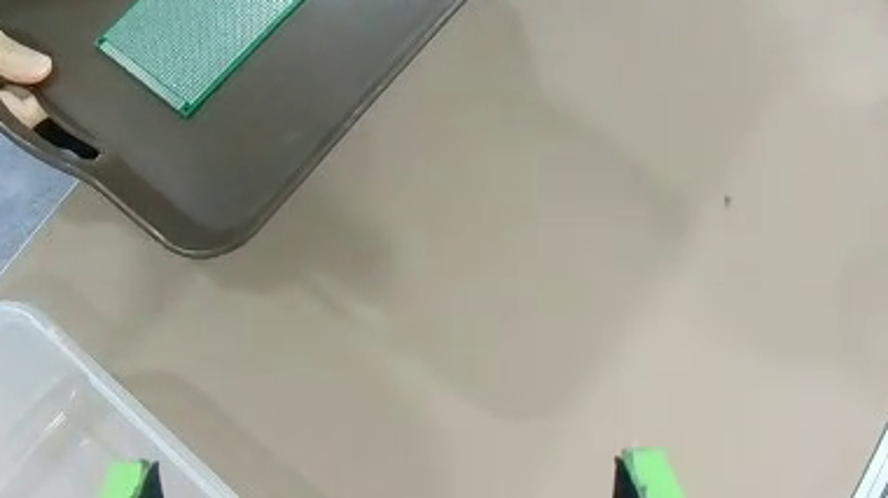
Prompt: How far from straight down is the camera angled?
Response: approx. 19 deg

